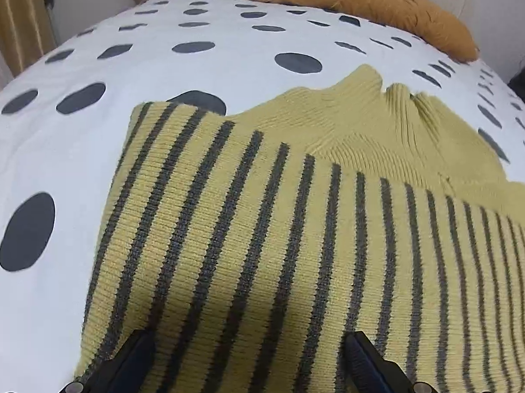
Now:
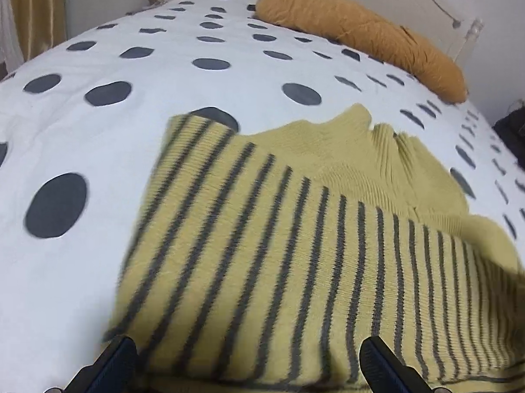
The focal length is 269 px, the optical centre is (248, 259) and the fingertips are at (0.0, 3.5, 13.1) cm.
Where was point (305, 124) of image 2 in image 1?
[305, 92]
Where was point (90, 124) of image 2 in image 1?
[61, 135]
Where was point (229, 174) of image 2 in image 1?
[205, 164]
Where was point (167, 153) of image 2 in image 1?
[128, 149]
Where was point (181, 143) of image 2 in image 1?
[142, 135]
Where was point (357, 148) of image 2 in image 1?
[370, 114]
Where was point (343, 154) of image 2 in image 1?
[355, 122]
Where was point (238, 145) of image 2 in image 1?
[210, 128]
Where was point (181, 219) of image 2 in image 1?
[151, 221]
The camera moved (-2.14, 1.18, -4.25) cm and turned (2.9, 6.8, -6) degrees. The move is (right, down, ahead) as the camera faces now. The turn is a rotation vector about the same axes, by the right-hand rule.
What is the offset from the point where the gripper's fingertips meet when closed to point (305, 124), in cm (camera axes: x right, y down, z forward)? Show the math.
Match in image 1: (305, 92)
Lens distortion: too large to triangulate
Depth by eye ≈ 24.5 cm
Right of the camera ≈ 5.9 cm
Down from the camera ≈ -13.8 cm
From the fingertips = (right, down, depth) - fingertips = (5.9, -13.8, 24.5) - (0.0, 3.5, 13.1) = (5.9, -17.3, 11.4) cm
If I closed now, would that point be between the fingertips? no
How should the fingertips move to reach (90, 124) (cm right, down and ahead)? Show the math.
Match in image 1: (61, 135)
Lens distortion: too large to triangulate
Depth by eye ≈ 21.1 cm
Right of the camera ≈ -15.9 cm
Down from the camera ≈ -13.6 cm
From the fingertips = (right, down, depth) - fingertips = (-15.9, -13.6, 21.1) - (0.0, 3.5, 13.1) = (-15.9, -17.1, 8.0) cm
If I closed now, would that point be between the fingertips? no
